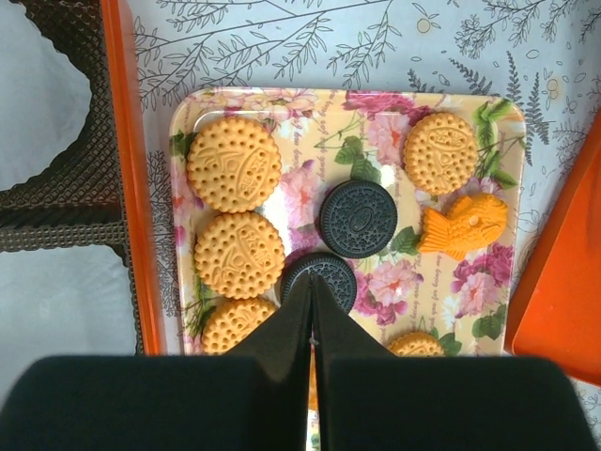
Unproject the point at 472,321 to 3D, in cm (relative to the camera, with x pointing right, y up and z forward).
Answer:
(12.5, -7.0, 28.6)

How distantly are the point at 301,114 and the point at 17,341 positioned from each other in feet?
0.609

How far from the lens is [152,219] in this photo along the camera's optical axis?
8.10 inches

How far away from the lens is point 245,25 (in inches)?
8.23

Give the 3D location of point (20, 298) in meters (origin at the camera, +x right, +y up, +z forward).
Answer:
(-0.137, -0.036, 0.202)

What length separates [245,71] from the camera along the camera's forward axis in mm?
214

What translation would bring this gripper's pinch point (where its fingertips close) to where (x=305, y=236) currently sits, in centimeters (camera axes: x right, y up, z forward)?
(-0.2, 1.4, 8.7)

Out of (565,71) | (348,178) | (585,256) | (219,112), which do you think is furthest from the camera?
(585,256)

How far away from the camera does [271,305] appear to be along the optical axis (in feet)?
0.756

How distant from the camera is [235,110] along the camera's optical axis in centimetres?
21.2

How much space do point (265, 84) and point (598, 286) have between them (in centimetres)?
30.8

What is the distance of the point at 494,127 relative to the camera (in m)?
0.257

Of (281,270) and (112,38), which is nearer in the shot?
(112,38)

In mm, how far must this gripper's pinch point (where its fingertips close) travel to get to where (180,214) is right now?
89

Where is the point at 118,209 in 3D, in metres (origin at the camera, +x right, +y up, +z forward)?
(-0.084, 0.007, 0.191)

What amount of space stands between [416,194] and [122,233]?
0.551 feet

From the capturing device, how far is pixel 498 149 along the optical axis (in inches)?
10.24

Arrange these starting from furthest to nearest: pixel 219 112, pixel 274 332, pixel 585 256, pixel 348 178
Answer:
pixel 585 256
pixel 348 178
pixel 219 112
pixel 274 332

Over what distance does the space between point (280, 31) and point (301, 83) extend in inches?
1.11

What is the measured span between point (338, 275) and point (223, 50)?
135 millimetres

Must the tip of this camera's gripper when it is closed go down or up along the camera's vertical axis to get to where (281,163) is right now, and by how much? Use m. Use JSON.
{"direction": "up", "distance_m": 0.053}

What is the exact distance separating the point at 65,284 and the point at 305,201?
0.131m

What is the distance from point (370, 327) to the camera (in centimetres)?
26.0

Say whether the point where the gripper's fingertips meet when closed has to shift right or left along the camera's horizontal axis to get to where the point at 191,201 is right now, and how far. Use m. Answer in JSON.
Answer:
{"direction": "left", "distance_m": 0.061}

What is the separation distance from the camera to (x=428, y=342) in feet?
0.857

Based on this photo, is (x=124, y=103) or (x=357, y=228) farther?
(x=357, y=228)
